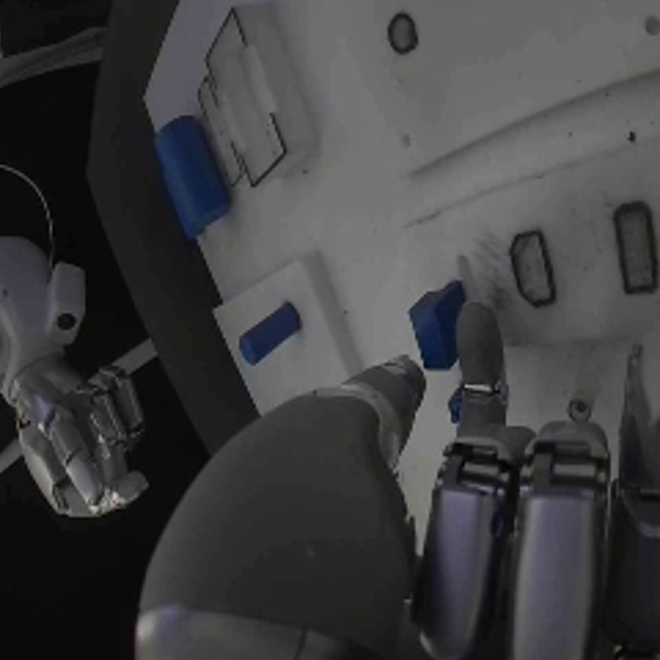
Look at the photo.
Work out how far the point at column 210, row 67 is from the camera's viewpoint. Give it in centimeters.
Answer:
18.5 cm, roughly.
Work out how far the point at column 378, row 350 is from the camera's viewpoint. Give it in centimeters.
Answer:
20.9 cm, roughly.
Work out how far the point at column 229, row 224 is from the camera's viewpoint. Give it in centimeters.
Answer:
27.0 cm, roughly.
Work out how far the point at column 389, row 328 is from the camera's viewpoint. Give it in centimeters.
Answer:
19.6 cm, roughly.
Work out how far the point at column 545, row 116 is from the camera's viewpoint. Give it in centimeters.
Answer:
10.2 cm, roughly.
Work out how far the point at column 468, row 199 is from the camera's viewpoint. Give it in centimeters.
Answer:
13.0 cm, roughly.
